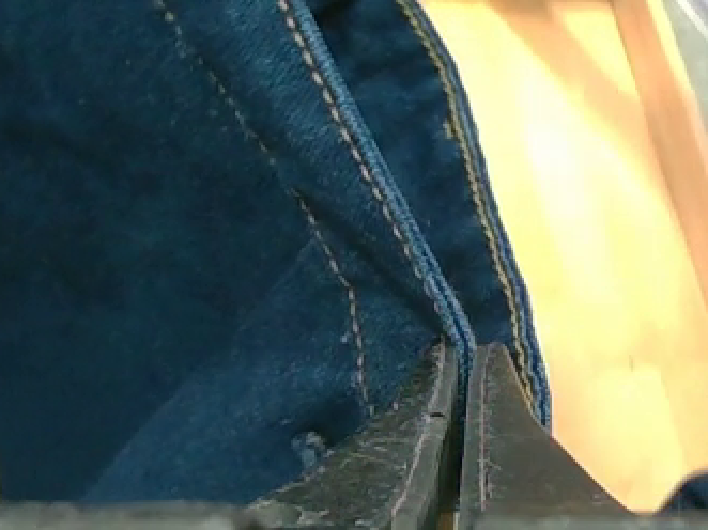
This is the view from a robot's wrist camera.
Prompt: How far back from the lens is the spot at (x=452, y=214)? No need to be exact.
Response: 17 cm

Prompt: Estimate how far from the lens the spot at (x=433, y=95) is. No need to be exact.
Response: 17 cm

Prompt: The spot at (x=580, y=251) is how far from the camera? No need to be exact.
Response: 62 cm

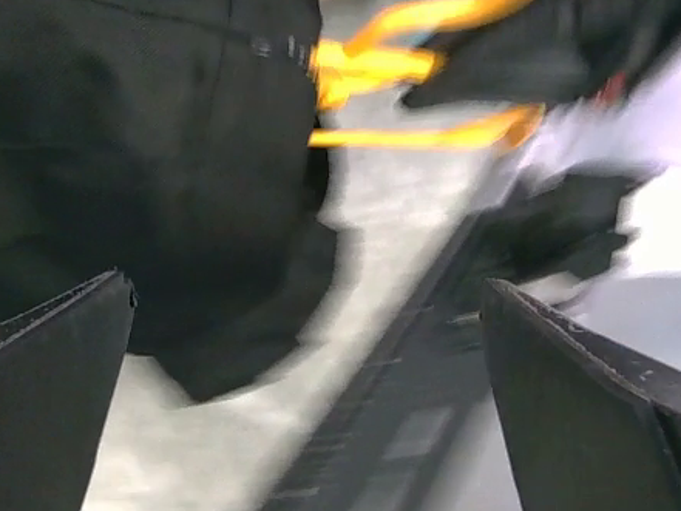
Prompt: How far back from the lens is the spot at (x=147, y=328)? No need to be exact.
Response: 36 cm

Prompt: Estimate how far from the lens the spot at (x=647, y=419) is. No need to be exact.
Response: 7 cm

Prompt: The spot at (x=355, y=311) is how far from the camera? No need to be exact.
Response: 50 cm

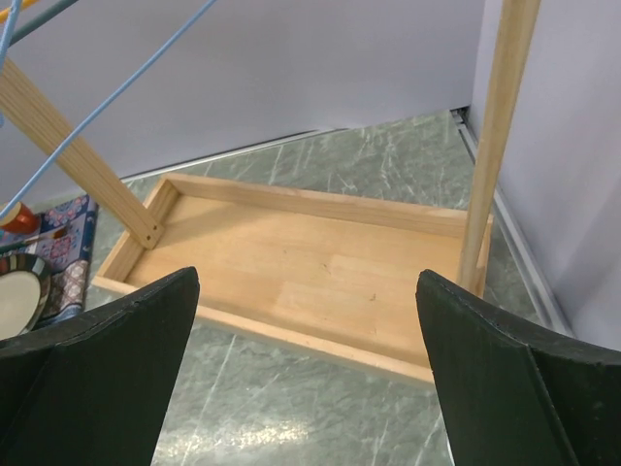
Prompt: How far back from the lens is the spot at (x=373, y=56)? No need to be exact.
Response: 63 cm

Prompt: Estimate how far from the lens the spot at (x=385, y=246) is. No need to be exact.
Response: 58 cm

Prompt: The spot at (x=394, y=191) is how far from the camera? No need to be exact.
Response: 64 cm

